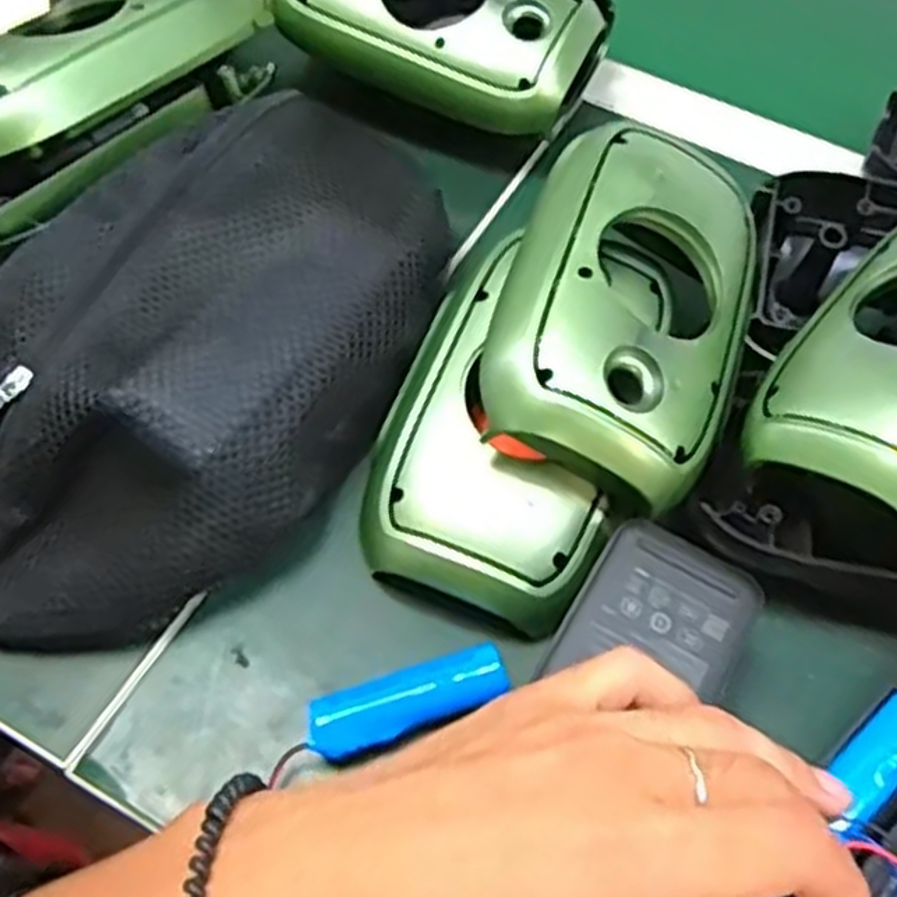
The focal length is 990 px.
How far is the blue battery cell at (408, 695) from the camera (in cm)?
33.5
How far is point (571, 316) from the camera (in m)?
0.35
